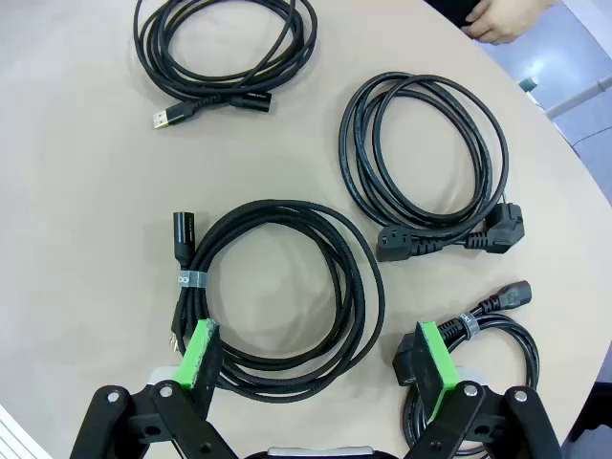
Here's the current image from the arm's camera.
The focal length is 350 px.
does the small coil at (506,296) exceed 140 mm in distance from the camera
Yes
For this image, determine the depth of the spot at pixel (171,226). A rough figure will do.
Roughly 243 mm
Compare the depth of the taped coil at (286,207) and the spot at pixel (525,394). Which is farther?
The taped coil at (286,207)
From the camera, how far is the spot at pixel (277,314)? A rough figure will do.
Roughly 249 mm
